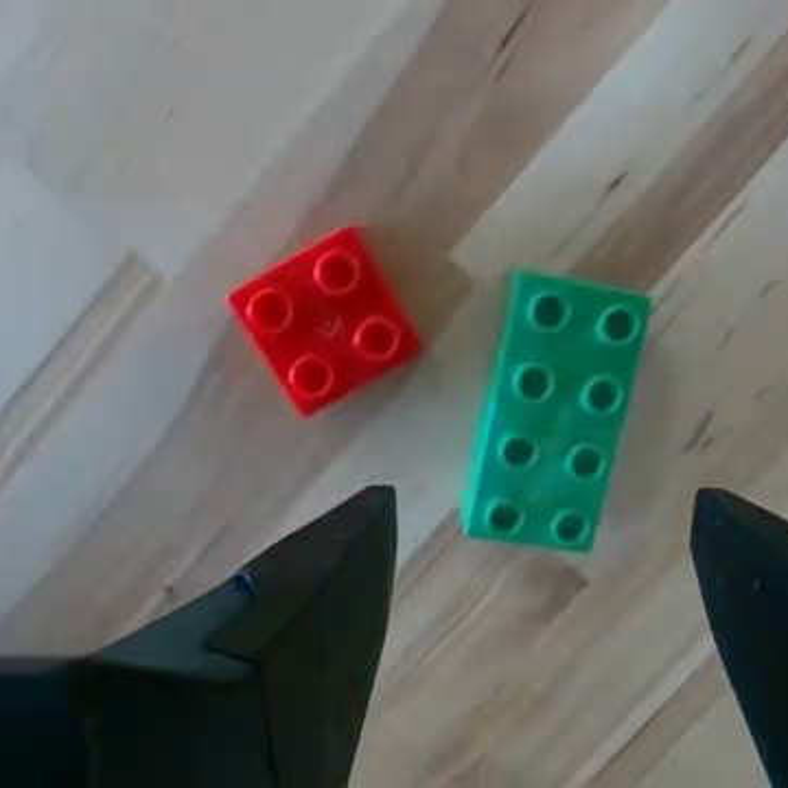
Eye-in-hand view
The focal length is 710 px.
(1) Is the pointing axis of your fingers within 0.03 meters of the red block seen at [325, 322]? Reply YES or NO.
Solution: NO
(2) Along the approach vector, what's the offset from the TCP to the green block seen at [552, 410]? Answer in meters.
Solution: approximately 0.053 meters
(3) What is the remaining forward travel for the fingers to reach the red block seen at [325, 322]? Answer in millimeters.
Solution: approximately 51 millimeters
